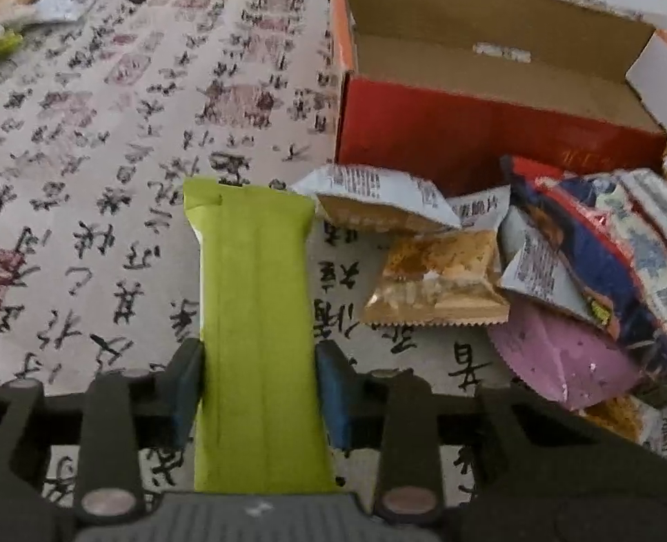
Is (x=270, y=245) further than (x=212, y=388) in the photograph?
Yes

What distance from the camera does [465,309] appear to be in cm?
20.0

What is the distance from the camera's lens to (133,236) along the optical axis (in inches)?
9.21

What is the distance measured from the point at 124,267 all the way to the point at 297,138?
13.4 cm

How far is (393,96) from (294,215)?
84mm

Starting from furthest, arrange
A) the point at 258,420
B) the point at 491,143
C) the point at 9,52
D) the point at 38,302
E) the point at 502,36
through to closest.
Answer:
the point at 502,36 > the point at 9,52 > the point at 491,143 > the point at 38,302 > the point at 258,420

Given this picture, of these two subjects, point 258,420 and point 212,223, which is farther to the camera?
point 212,223

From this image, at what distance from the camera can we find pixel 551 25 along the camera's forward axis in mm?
407

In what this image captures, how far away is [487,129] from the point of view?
9.33 inches

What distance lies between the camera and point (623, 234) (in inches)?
7.23

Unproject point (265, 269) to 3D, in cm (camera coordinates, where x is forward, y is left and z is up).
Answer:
(16.6, 2.2, 0.1)

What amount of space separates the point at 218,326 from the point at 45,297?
0.355 ft

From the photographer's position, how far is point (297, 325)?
15.4cm

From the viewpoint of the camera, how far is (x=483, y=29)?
0.415 metres

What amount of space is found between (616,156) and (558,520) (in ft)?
0.801

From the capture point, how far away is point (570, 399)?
0.180m

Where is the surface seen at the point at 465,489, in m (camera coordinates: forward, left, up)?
(0.175, -0.051, -0.081)

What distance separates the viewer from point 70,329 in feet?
0.643

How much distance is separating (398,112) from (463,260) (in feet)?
0.253

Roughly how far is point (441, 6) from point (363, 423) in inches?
15.85

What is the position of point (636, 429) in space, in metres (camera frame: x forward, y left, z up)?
(0.185, -0.131, -0.069)

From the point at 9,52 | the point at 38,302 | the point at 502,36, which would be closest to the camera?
the point at 38,302

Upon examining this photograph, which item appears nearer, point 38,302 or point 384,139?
point 38,302
